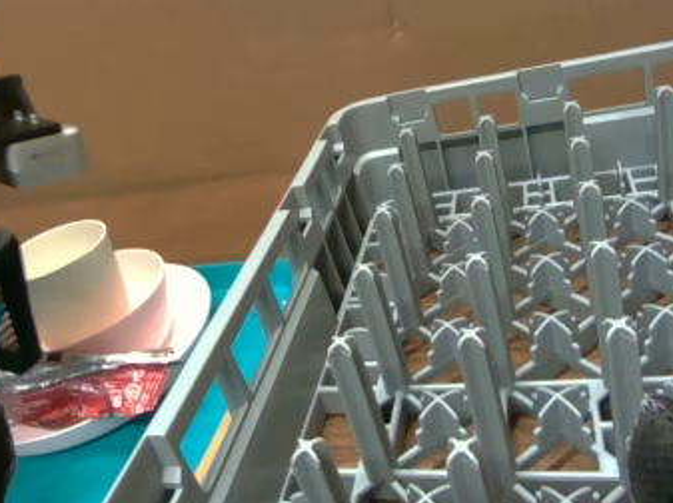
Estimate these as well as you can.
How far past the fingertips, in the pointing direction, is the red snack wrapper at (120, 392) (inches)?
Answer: ~9.1 in
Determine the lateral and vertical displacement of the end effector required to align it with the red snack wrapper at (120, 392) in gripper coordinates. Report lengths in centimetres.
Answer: 12.0 cm to the left, 20.1 cm down
